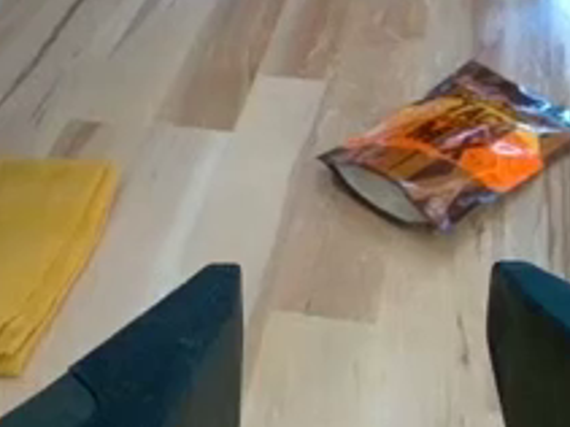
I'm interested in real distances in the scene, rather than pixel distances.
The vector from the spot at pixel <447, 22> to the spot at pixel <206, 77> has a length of 0.15 m.
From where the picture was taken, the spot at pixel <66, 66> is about 0.50 m away.
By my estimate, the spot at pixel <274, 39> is 0.51 m from the camera.
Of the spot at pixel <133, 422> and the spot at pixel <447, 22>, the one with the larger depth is the spot at pixel <447, 22>.
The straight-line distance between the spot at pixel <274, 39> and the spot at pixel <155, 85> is 0.08 m.
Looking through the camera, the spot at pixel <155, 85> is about 0.48 m away.
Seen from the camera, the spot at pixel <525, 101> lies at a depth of 0.45 m.
